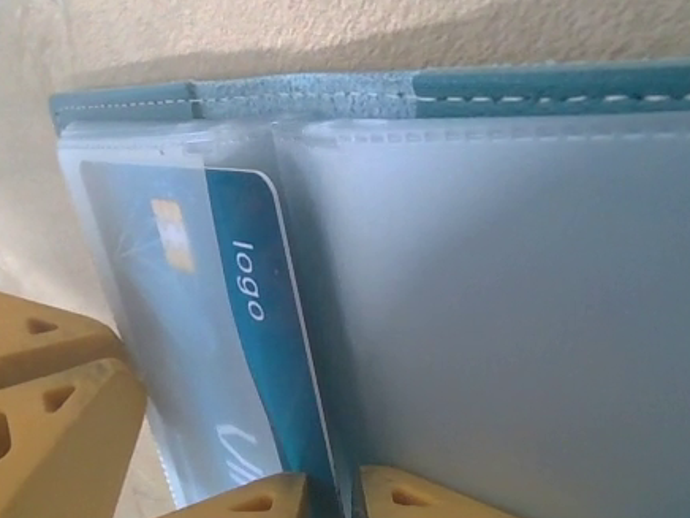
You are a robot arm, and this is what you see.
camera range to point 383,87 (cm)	7.1
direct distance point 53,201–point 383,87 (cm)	12.7
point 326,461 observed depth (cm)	8.7
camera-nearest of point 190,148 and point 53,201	point 190,148
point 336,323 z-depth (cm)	7.9
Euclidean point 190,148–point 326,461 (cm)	4.7
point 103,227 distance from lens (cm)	11.1
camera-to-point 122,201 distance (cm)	10.1
